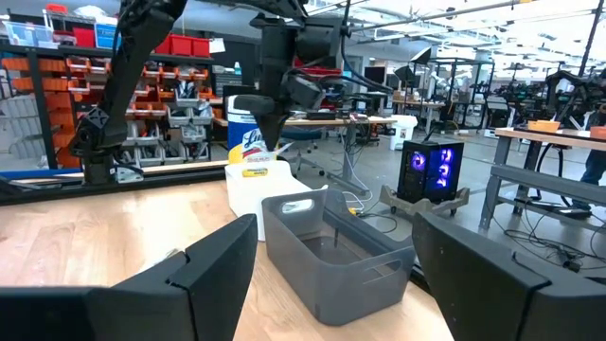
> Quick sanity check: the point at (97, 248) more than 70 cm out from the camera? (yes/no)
No.
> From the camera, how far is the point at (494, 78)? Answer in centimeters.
486.3
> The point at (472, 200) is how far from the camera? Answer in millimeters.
2851
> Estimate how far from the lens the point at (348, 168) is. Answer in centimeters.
330.6
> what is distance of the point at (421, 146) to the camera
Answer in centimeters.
234.6
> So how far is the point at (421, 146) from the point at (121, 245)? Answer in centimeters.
225.6
